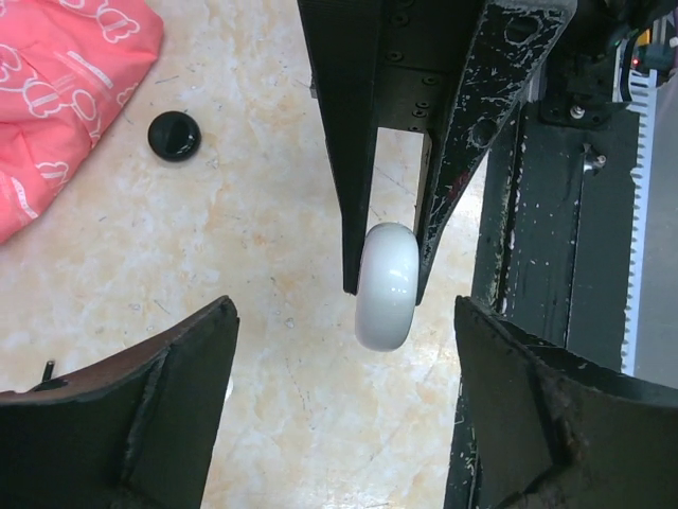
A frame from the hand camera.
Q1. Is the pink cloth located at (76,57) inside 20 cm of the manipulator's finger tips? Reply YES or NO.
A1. NO

